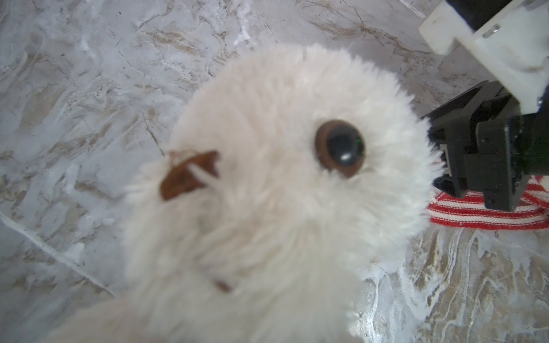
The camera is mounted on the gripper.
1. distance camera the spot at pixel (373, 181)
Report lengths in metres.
Depth: 0.075 m.
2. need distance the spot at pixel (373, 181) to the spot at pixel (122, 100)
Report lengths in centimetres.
I'd say 28.2 cm.
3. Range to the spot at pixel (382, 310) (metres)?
It's 0.201 m away.
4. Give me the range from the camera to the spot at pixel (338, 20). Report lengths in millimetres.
287 mm.
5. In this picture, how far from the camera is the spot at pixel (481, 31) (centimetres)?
I'd estimate 11.9 cm.
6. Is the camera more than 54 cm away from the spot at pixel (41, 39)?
no
